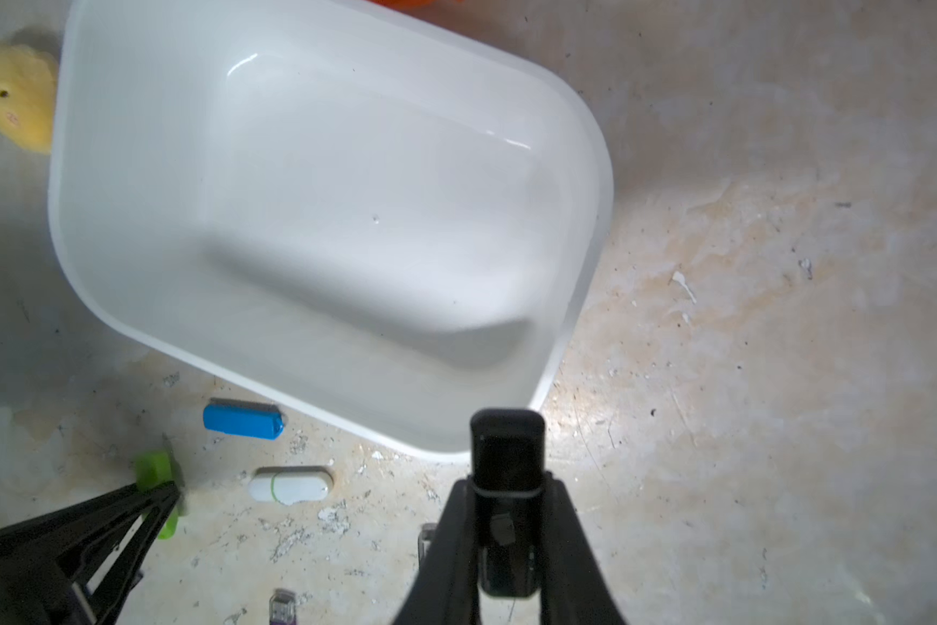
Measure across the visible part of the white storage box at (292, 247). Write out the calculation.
Actual span ≈ 16.6 cm
Endpoints: (241, 386), (382, 7)
Span in pixels = √((382 − 241)² + (386 − 7)²) = 404 px
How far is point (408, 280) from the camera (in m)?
0.219
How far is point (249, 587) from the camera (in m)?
0.274
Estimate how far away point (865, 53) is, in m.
0.181
